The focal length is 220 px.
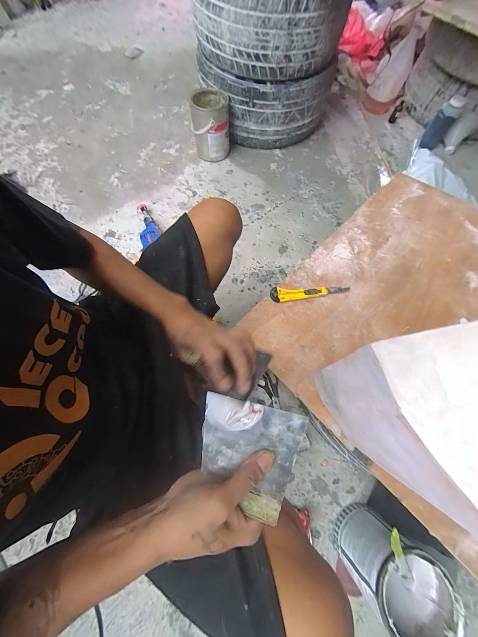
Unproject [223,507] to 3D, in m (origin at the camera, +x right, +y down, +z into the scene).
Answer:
(-0.014, 0.165, 0.192)

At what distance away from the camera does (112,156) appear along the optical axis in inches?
41.79

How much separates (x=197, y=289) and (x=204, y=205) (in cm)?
17.2

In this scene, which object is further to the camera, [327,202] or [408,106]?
[408,106]

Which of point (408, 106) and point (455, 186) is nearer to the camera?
point (455, 186)

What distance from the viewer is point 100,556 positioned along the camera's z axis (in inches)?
8.36

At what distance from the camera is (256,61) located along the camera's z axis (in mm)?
818

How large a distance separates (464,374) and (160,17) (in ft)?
8.29

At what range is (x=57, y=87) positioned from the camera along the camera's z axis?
121.5cm

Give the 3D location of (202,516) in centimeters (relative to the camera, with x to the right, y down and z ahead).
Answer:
(-3.2, 17.0, 18.9)

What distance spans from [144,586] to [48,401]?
27.15 inches

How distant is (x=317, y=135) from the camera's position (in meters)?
1.18

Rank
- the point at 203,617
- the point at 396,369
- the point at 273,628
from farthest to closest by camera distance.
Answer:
the point at 203,617 → the point at 273,628 → the point at 396,369

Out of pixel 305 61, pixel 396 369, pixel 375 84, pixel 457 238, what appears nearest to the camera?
pixel 396 369

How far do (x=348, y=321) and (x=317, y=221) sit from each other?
25.24 inches

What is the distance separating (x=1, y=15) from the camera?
1.33 metres

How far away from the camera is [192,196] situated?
1014 millimetres

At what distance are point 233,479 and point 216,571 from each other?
0.15 m

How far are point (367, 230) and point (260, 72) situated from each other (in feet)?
2.55

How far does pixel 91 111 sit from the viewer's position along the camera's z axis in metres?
1.15

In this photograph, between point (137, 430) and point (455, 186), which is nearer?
point (137, 430)

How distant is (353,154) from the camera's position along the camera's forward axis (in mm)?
1154

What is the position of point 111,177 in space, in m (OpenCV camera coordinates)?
(-0.589, -0.649, 1.015)
